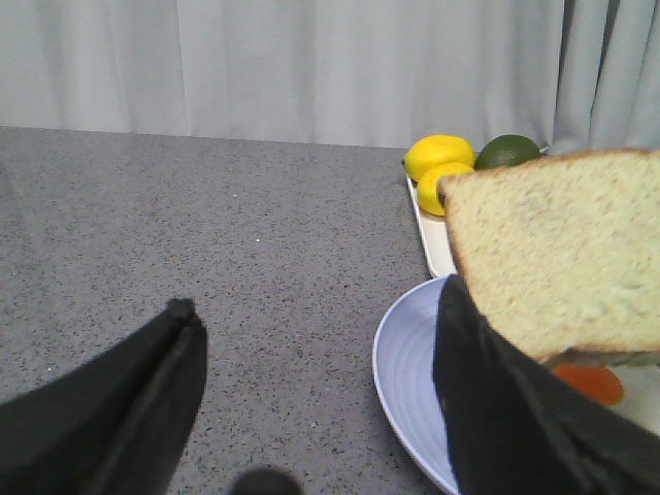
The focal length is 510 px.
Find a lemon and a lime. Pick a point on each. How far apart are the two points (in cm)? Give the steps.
Lemon: pixel (434, 150), depth ≈ 57.3 cm
Lime: pixel (507, 150), depth ≈ 57.5 cm
Gap across the image ≈ 8.2 cm
Depth gap = 57.5 − 57.3 = 0.2 cm
Straight-line distance = √(gap across the image² + depth gap²) = √(8.2² + 0.2²) = 8.2 cm
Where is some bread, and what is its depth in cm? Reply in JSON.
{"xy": [553, 234], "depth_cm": 24.5}
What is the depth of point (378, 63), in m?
0.677
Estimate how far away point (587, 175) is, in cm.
25.2
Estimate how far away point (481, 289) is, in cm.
24.4
